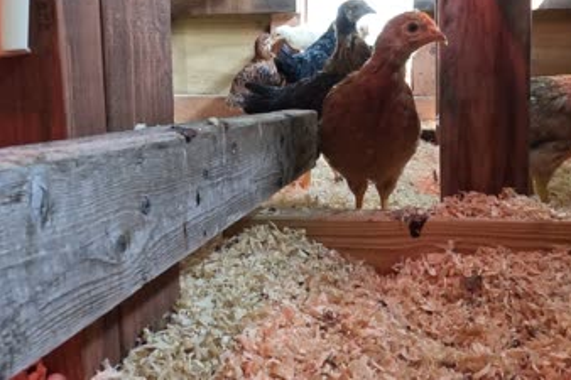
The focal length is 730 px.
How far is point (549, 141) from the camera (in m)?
1.024
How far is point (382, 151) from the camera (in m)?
0.889
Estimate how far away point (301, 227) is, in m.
0.729
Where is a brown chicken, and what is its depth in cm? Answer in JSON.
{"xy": [377, 112], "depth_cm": 86.7}
